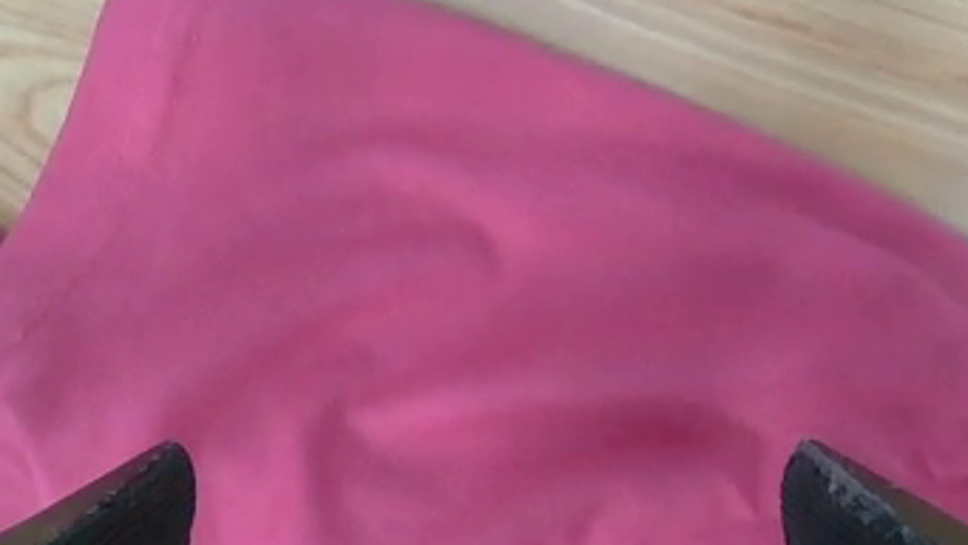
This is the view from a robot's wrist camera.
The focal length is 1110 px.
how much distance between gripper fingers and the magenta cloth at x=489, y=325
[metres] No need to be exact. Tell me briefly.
From the fingertips, the distance to the magenta cloth at x=489, y=325 comes to 0.07 m.
